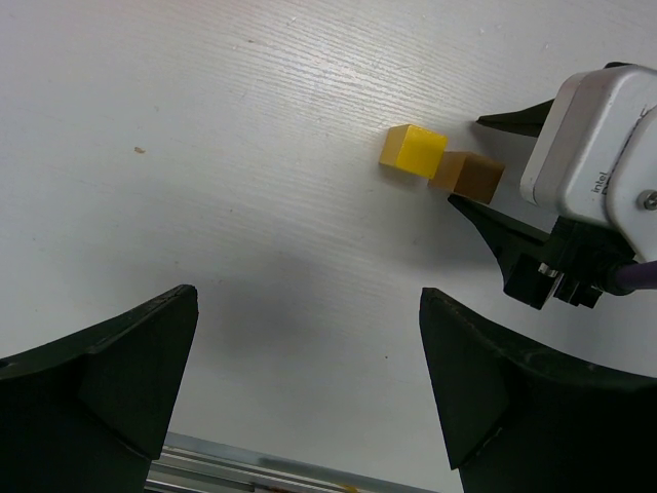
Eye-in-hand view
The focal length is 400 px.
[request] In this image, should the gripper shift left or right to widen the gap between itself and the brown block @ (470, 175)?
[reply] left
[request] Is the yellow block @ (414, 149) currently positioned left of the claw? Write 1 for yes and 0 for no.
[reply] 0
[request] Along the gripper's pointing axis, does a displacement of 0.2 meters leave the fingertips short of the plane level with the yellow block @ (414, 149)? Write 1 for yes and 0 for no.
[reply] 0
